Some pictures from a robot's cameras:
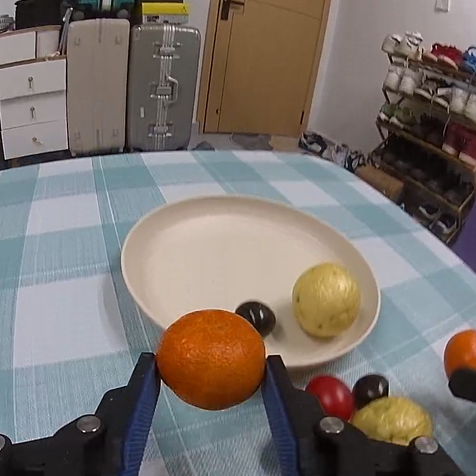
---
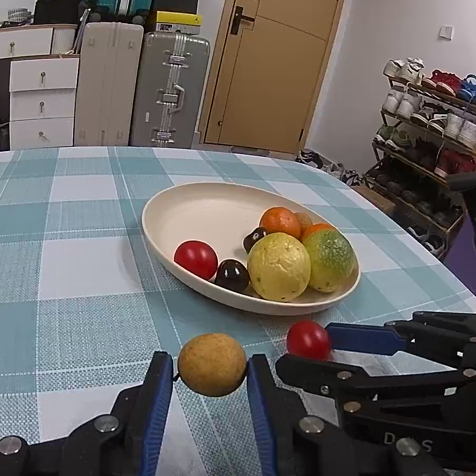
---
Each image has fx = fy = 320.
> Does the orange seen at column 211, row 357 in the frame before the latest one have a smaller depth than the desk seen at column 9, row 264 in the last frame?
Yes.
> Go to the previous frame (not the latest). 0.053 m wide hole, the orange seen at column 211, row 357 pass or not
Yes.
